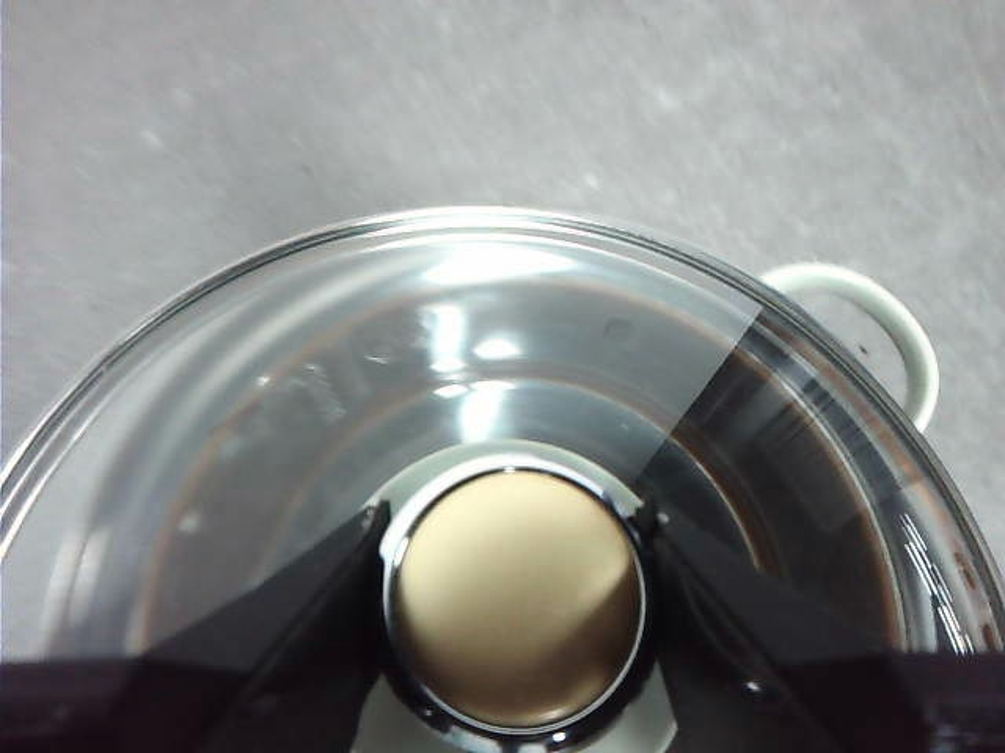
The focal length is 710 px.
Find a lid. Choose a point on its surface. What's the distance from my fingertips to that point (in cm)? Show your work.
Where the fingertips would meet: at (513, 521), depth ≈ 13.3 cm
Lid: at (379, 349), depth ≈ 19.4 cm
Forward = object depth − fingertip depth = 19.4 − 13.3 = 6.1 cm
Right of the fingertips ≈ -3.7 cm
Down from the fingertips ≈ -3.5 cm
Straight-line distance = √(forward² + right² + down²) = √(6.1² + (-3.7)² + (-3.5)²) = 7.9 cm
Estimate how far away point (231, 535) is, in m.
0.19
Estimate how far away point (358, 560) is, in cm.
10.5
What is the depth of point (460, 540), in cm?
10.7
